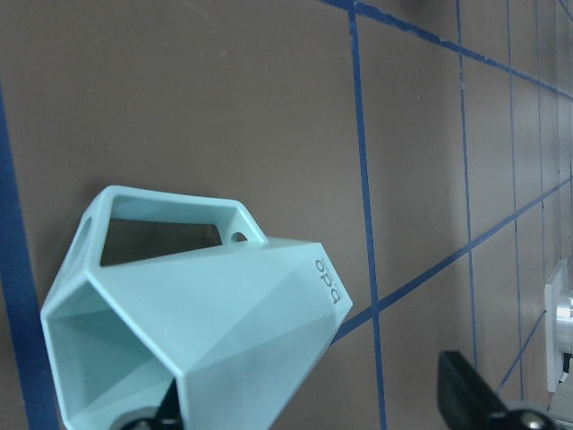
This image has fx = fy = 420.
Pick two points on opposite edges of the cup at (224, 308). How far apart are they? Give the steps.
Actual span ≈ 12.3 cm
Endpoints: (42, 308), (350, 308)
Apparent span = 350 − 42 = 308 px
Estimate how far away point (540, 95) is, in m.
0.86
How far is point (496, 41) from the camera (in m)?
0.61
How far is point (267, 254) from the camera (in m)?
0.17
